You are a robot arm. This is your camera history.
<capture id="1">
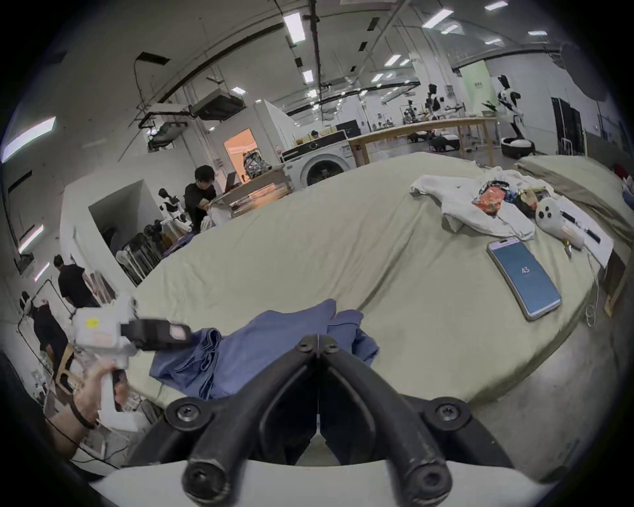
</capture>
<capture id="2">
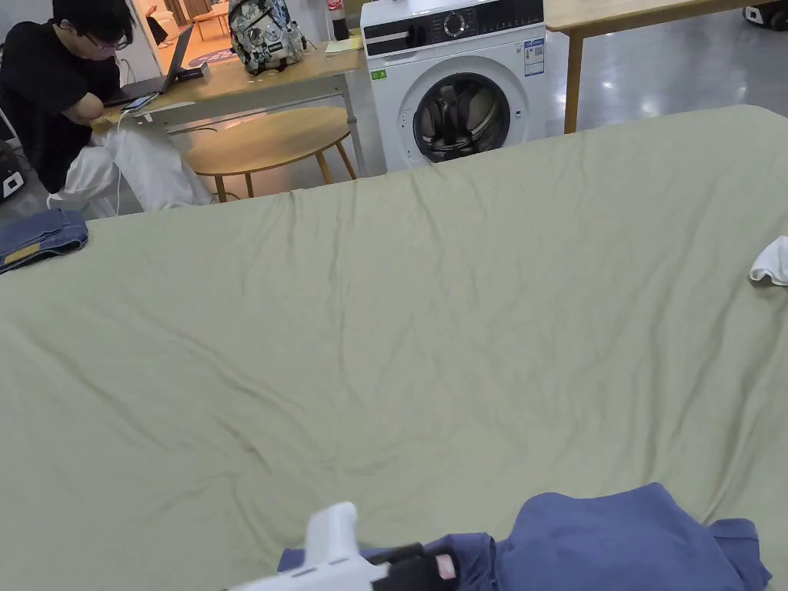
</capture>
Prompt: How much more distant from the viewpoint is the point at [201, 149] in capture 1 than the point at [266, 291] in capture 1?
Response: 4552mm

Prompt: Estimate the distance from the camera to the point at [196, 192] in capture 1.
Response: 1692mm

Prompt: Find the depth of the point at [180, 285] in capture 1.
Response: 590mm

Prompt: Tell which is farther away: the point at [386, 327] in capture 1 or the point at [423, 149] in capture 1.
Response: the point at [423, 149] in capture 1

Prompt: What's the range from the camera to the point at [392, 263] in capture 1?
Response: 304mm

